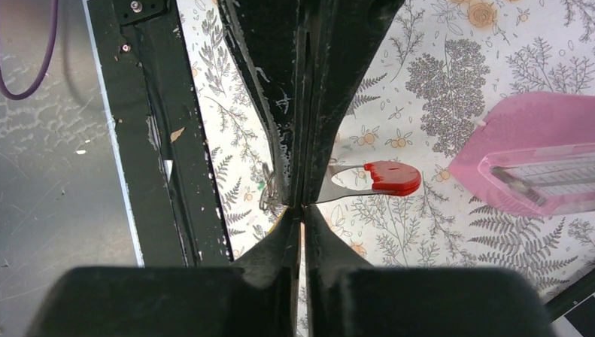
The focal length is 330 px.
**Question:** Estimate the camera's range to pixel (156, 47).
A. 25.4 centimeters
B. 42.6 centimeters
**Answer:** B.

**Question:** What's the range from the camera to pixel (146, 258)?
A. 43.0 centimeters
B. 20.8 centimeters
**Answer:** A.

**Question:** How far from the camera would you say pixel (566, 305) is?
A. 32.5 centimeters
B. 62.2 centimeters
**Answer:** A.

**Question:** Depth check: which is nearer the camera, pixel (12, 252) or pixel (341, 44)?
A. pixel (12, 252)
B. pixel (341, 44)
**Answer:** B.

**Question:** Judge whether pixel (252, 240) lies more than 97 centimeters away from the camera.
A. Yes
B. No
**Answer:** B.

